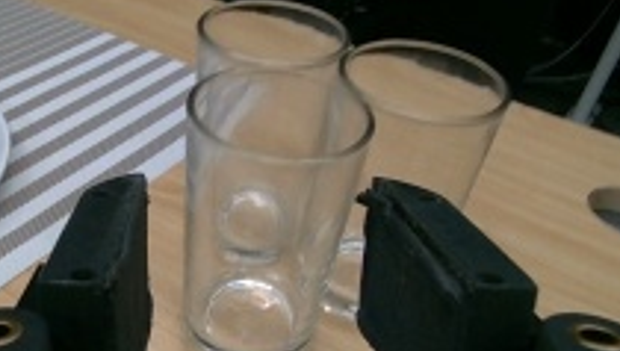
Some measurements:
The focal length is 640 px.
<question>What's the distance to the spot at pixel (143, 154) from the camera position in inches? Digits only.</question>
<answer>14.5</answer>
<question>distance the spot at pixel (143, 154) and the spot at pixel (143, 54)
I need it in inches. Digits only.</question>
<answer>5.1</answer>
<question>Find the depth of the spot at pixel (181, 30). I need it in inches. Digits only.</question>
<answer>20.2</answer>
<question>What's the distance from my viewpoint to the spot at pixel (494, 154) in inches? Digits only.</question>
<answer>16.9</answer>
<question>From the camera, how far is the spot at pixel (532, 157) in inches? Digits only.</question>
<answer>16.9</answer>
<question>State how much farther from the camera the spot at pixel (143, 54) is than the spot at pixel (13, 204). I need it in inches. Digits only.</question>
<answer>6.2</answer>
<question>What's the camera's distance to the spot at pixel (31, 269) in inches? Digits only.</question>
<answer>11.1</answer>
